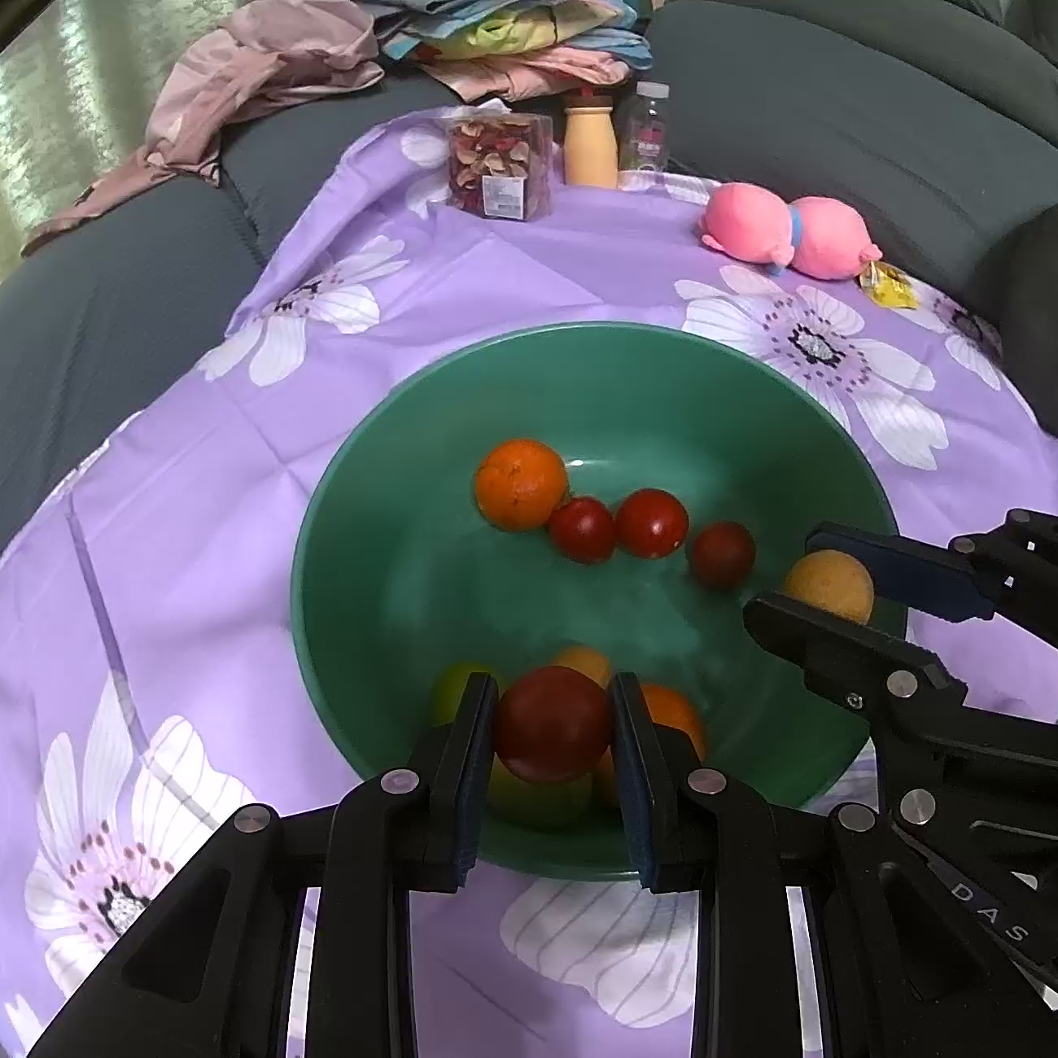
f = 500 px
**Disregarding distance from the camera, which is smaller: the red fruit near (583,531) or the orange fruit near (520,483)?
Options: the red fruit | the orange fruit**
the red fruit

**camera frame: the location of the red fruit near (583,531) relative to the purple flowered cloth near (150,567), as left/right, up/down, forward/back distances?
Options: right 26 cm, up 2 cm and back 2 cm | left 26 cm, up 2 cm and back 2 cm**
right 26 cm, up 2 cm and back 2 cm

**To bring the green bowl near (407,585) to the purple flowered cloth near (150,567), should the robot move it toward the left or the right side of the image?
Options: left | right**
left

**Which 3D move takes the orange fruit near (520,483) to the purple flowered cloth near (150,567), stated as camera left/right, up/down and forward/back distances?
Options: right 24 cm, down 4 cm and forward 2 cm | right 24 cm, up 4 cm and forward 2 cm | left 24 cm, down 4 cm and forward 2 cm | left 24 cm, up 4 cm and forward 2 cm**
left 24 cm, down 4 cm and forward 2 cm

